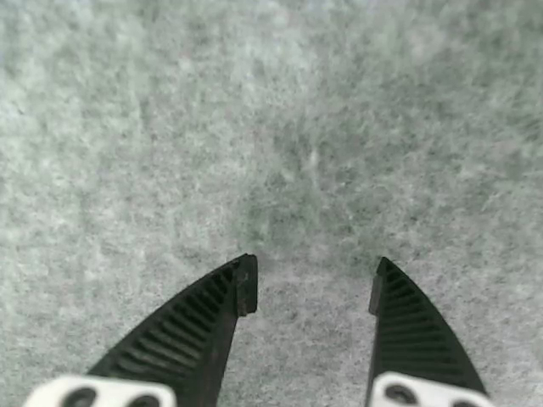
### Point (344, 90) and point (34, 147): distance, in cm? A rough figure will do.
About 9 centimetres, straight-line.

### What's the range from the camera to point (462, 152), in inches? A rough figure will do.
About 4 inches.

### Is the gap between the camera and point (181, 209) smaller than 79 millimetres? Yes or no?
No

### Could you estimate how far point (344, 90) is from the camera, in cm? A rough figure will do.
Roughly 10 centimetres from the viewpoint.

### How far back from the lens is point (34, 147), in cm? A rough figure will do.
About 11 centimetres.

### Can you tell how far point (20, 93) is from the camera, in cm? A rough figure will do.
The camera is 10 centimetres from point (20, 93).

